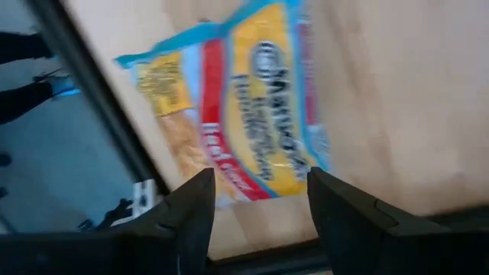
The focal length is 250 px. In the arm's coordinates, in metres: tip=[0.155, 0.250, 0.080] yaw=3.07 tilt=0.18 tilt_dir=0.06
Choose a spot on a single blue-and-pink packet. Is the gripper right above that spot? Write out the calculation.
Single blue-and-pink packet: pixel (256, 125)
Where the gripper would land: (274, 136)
Error right in the image ≈ -0.012 m
Error up in the image ≈ 0.008 m
Image right, in the arm's axes = (cos(yaw), sin(yaw)) = (cos(3.07), sin(3.07)) = (-0.997, 0.072)
Image up, in the arm's axes = (-sin(yaw), cos(yaw)) = (-0.072, -0.997)
Move = error right * image right + error up * image up = -0.012 * (-0.997, 0.072) + 0.008 * (-0.072, -0.997) = (0.011, -0.009) m
Goal = tip + move = (0.155, 0.250) + (0.011, -0.009) = (0.166, 0.241) m
Distance to move = sqrt(0.011^2 + (-0.009)^2) = 0.014 m
Lined up (within 0.02 m)? 0.014 < 0.02, so yes
